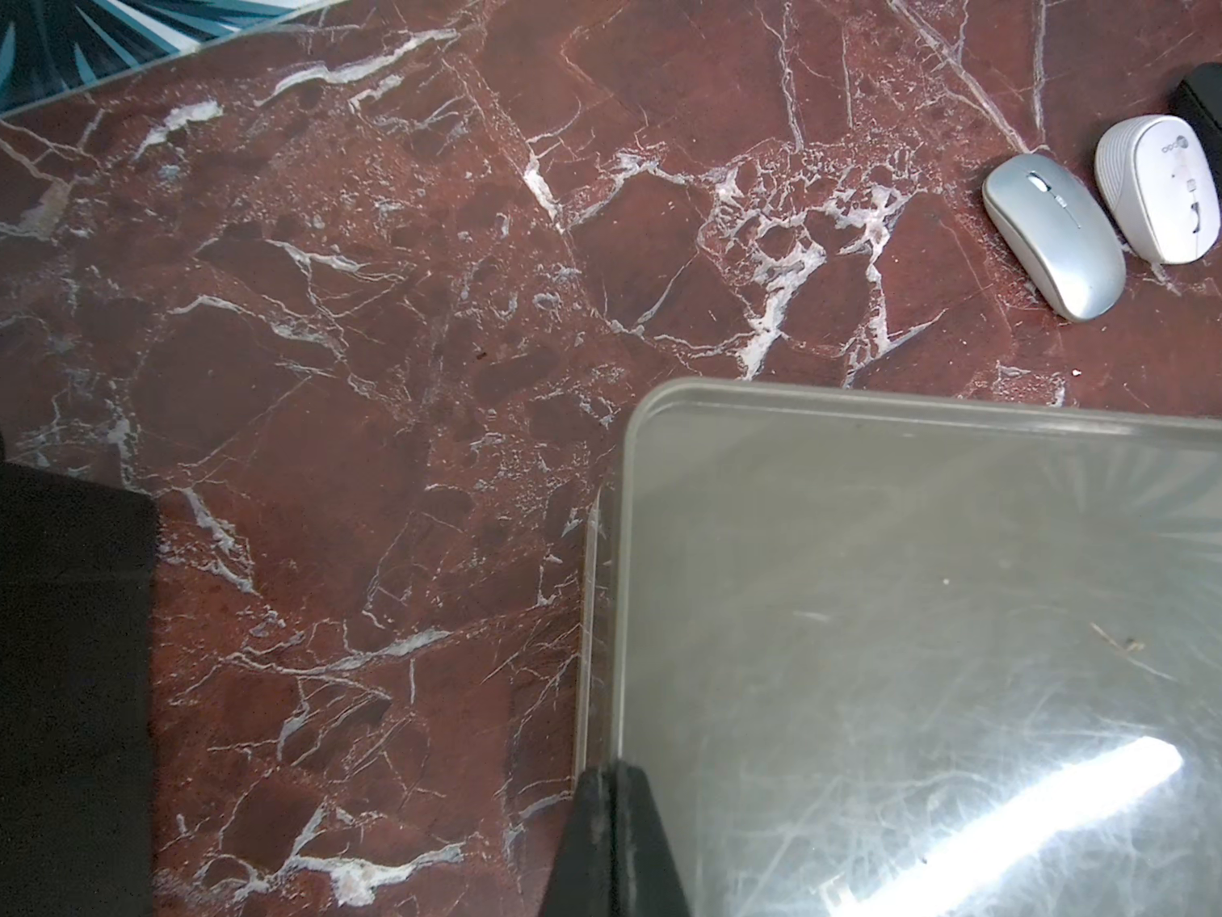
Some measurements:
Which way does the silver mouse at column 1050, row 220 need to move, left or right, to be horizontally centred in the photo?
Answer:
left
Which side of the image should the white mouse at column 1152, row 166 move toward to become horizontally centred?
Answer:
left
